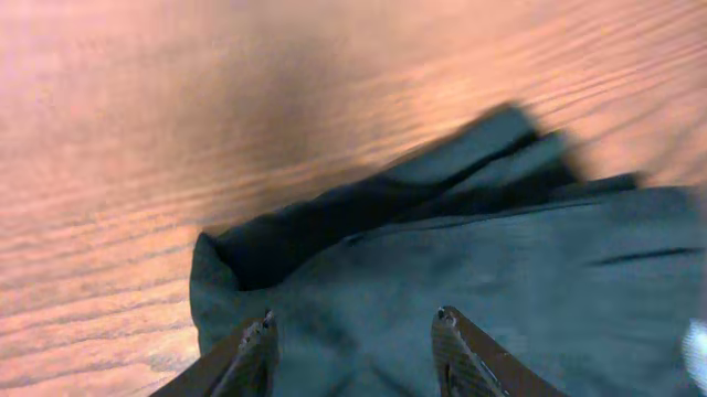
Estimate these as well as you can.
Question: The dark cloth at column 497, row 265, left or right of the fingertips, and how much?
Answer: Right: 70 mm.

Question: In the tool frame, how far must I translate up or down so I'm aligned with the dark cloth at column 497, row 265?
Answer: Down: 34 mm.

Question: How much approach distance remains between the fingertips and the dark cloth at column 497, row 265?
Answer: 73 mm.

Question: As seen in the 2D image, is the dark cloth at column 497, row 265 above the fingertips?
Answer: Yes.

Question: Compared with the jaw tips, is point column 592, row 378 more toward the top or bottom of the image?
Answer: Bottom.

